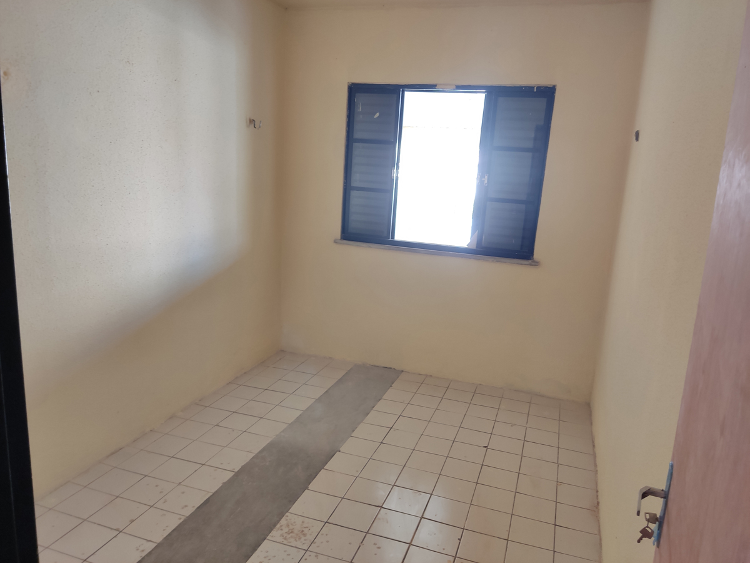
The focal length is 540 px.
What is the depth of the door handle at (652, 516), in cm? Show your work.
Endpoints: (672, 461), (656, 546)
Real size ≈ 16.6 cm
Apparent size = sqrt((672 - 656)^2 + (546 - 461)^2) = 86 px
Distance from the camera = focal length * real size / apparent size = 540 * 16.6 / 86 = 104.2 cm
